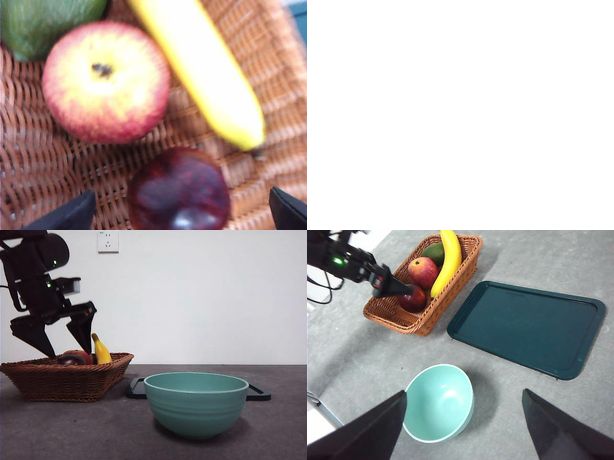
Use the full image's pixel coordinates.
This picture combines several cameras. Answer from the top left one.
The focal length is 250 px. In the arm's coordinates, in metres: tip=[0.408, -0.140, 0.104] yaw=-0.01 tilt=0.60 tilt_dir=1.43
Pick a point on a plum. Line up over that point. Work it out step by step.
Plum: pixel (180, 199)
Going straight down, the gripper lands at: (184, 195)
Offset right in the picture: about -0.002 m
Offset up in the picture: about -0.002 m
Picture right, in the arm's axes = (cos(yaw), sin(yaw)) = (cos(-0.01), sin(-0.01)) = (1.000, -0.010)
Picture up, in the arm's axes = (-sin(yaw), cos(yaw)) = (0.010, 1.000)
Move = offset right * picture right + offset up * picture up = -0.002 * (1.000, -0.010) + (-0.002) * (0.010, 1.000) = (-0.002, -0.002) m
New position = tip + move = (0.408, -0.140) + (-0.002, -0.002) = (0.406, -0.142) m
Length of the move = sqrt((-0.002)^2 + (-0.002)^2) = 0.003 m
Already lined up (within 0.02 m)? 0.003 < 0.02, so yes
